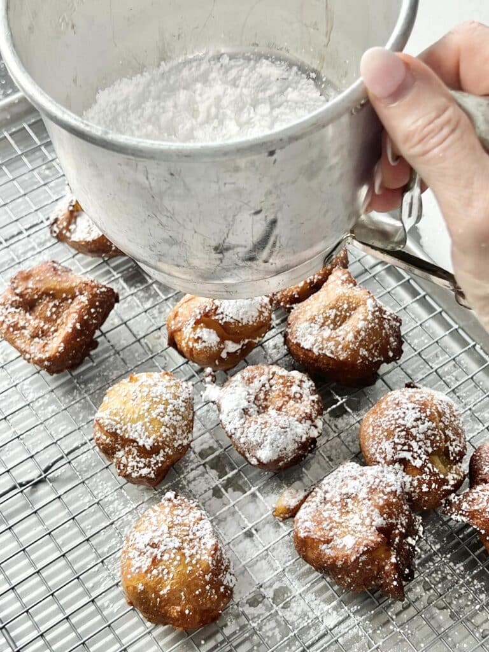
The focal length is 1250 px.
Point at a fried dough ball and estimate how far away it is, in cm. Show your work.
Location: (360, 528)
Edges: (333, 471), (395, 599)
Span in the image = √((395 - 333)² + (599 - 471)²) = 142 px
Real span ≈ 5.5 cm
Distance = focal length × real span / span in the image = 1250 × 5.5 / 142 = 48.4 cm
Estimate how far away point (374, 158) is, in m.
0.38
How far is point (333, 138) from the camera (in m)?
0.35
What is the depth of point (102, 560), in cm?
50.9
